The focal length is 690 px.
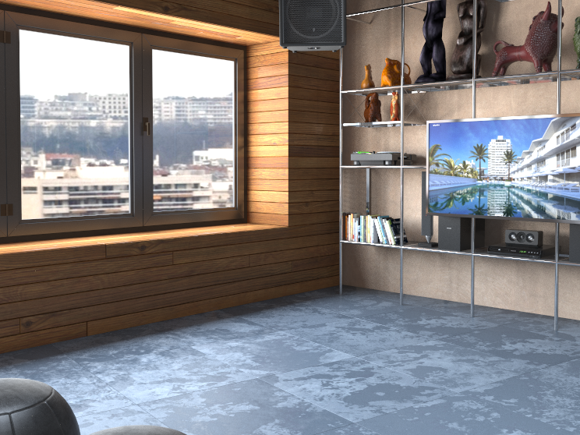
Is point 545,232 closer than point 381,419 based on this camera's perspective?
No

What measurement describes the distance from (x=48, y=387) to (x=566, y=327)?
338 centimetres

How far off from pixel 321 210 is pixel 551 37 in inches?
87.2

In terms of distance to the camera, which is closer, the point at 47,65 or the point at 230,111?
the point at 47,65

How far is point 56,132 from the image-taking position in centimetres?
439

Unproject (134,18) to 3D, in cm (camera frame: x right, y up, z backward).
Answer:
(-101, 130, -447)

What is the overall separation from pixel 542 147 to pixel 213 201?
2.48 meters

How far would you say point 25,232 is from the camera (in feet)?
14.0

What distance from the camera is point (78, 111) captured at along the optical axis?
14.7 ft

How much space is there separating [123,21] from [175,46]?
499 millimetres

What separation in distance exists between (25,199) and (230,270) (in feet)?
4.71

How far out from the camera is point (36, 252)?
3849 mm

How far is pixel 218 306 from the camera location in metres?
4.83

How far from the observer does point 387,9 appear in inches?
193

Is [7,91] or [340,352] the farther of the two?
[7,91]

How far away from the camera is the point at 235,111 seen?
5.46m

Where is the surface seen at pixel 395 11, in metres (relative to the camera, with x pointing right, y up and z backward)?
(0.82, 1.60, -5.28)

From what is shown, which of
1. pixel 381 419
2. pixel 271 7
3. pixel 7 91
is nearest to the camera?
pixel 381 419

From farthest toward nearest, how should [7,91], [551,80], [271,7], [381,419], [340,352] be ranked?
[271,7] → [551,80] → [7,91] → [340,352] → [381,419]

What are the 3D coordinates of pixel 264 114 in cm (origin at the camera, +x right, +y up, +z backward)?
(-20, 81, -540)

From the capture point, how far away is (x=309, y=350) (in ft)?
12.4

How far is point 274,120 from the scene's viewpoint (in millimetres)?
5337

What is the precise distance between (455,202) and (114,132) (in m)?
2.33
